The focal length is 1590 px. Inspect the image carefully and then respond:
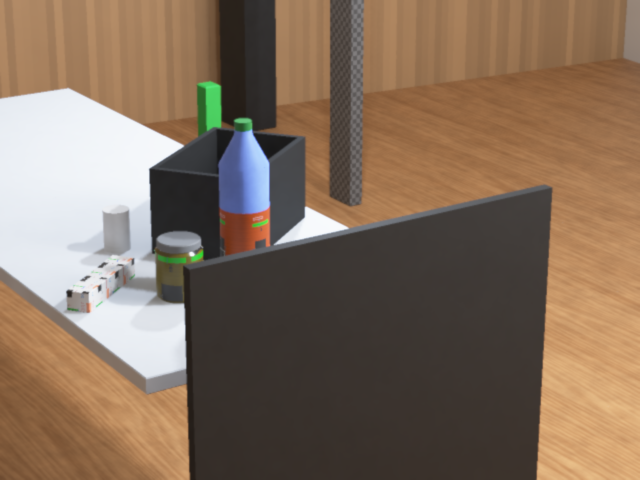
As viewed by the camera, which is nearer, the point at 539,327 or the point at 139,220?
the point at 539,327

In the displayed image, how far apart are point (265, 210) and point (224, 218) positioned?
0.241 feet

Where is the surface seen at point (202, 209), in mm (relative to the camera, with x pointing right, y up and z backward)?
(-219, 57, -2963)

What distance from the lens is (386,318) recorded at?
8.269 feet

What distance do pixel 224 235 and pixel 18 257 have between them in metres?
0.452

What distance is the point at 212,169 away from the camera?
3.230 m

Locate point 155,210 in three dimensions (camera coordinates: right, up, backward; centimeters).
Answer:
(-31.0, 5.6, -299.9)

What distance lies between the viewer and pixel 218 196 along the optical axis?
294.2cm

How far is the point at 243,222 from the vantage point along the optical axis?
278.4 cm

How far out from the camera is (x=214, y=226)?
2966mm

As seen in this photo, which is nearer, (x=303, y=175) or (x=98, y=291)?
(x=98, y=291)

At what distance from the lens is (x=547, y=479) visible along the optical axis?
11.716 ft

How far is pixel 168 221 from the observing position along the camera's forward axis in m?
2.997

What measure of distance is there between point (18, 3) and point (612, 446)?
10.272 feet

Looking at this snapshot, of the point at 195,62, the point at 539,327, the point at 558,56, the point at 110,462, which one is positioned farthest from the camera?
the point at 558,56

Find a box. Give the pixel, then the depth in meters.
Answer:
(100, 284), 2.785 meters

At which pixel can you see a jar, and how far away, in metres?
[172, 262], 2.767 metres

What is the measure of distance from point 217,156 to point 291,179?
19.9 centimetres

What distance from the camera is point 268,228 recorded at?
282.3cm
